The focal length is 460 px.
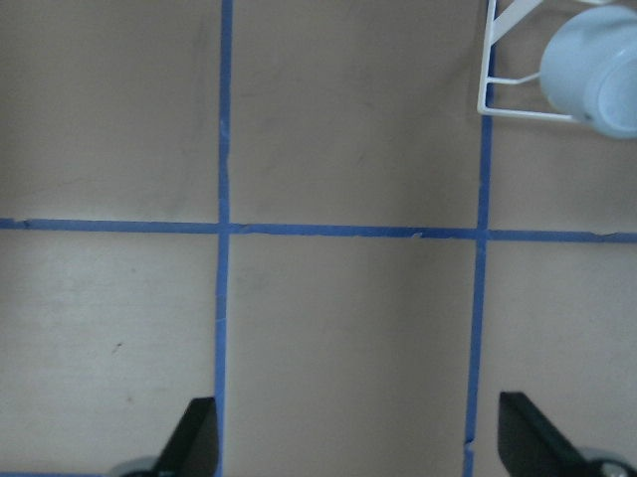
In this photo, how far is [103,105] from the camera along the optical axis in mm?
412

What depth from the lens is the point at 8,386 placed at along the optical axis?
427 mm

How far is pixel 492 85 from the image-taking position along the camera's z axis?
16.34 inches

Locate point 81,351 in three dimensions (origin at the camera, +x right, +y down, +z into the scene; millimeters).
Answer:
(-221, 104, 426)

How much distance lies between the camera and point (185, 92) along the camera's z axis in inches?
16.24

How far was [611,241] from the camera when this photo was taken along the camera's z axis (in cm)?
42.7

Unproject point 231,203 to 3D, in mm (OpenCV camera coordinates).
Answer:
(-81, -32, 419)

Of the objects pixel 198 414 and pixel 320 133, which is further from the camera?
pixel 320 133

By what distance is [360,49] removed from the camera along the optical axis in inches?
16.23

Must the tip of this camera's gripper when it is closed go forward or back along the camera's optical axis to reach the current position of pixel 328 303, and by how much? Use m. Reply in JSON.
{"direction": "forward", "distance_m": 0.266}

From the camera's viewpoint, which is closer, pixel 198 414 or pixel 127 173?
pixel 198 414

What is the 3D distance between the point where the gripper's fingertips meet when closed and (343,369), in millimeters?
278

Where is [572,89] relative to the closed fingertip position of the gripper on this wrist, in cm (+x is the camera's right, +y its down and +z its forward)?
(14.8, -15.2, 13.2)

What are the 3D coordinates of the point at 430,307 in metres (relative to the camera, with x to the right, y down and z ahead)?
(0.102, 0.064, 0.428)

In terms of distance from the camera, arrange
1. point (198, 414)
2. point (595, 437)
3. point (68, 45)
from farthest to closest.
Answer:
1. point (595, 437)
2. point (68, 45)
3. point (198, 414)

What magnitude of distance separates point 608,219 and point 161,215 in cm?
40.9

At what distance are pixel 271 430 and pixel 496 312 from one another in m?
0.237

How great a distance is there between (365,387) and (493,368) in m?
0.120

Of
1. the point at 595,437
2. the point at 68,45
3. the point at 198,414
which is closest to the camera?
the point at 198,414

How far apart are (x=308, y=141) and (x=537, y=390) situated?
316 millimetres

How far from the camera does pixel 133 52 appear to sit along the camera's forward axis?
1.344 ft

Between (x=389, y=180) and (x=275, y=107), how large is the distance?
122 millimetres

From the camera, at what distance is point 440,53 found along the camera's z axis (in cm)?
41.3

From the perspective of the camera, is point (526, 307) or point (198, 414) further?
point (526, 307)

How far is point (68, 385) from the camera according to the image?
16.83 inches

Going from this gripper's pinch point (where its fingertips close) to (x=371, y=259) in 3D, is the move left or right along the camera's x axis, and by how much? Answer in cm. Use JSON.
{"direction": "right", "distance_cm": 3.5}

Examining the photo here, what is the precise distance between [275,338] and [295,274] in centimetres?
6.2
